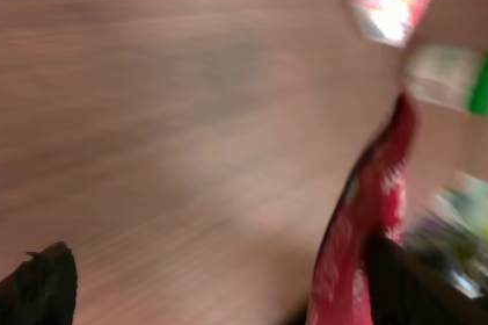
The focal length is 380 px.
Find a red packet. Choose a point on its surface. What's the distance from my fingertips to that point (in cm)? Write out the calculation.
Where the fingertips would meet: at (228, 262), depth ≈ 9.5 cm
Red packet: at (368, 212), depth ≈ 9.3 cm
Forward = object depth − fingertip depth = 9.3 − 9.5 = -0.2 cm
Right of the fingertips ≈ 3.5 cm
Down from the fingertips ≈ -1.3 cm
Straight-line distance = √(forward² + right² + down²) = √((-0.2)² + 3.5² + (-1.3)²) = 3.7 cm
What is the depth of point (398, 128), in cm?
9.8
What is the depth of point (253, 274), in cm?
31.8
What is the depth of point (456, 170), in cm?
66.2
